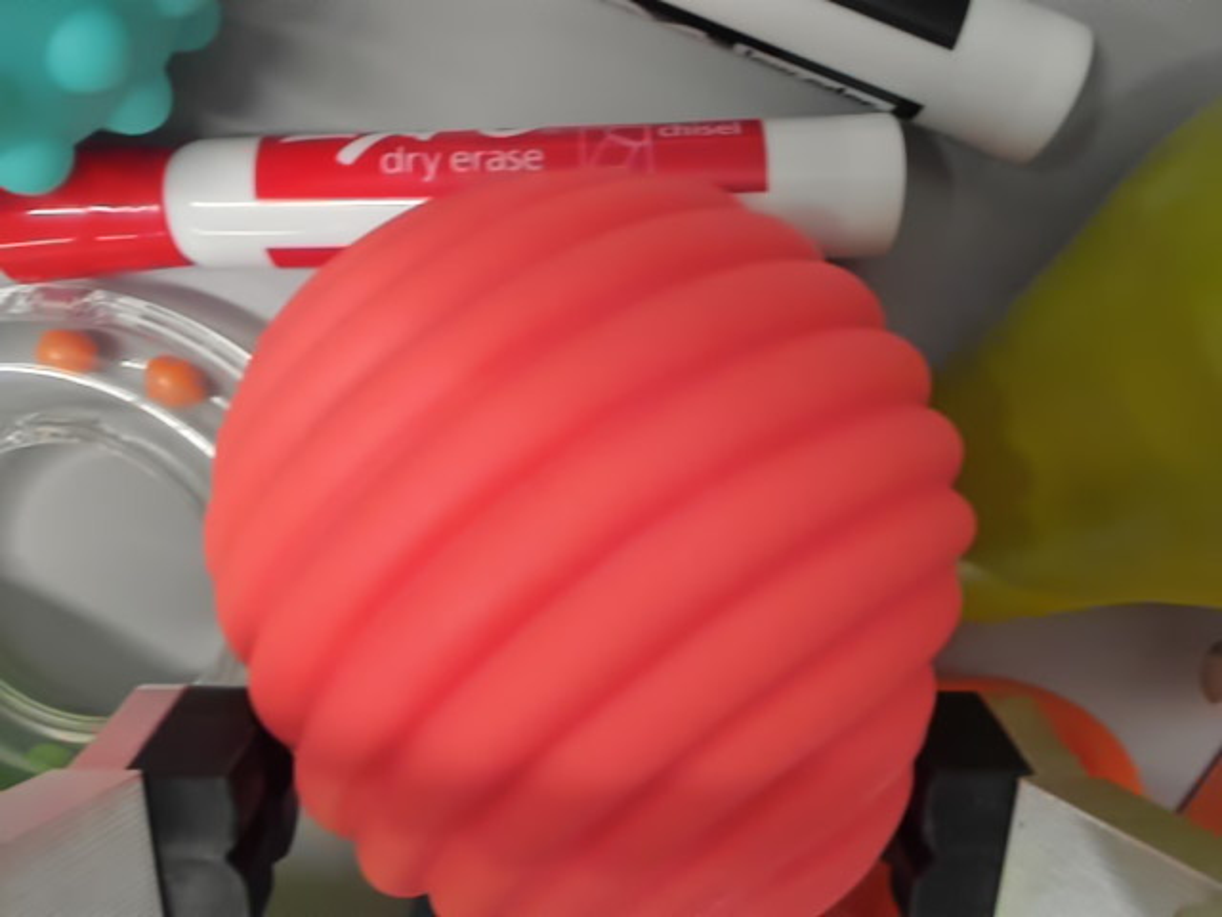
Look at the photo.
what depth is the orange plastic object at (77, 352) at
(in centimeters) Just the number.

13.1

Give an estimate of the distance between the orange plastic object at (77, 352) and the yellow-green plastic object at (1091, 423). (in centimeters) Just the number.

12.8

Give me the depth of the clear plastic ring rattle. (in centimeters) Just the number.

13.2

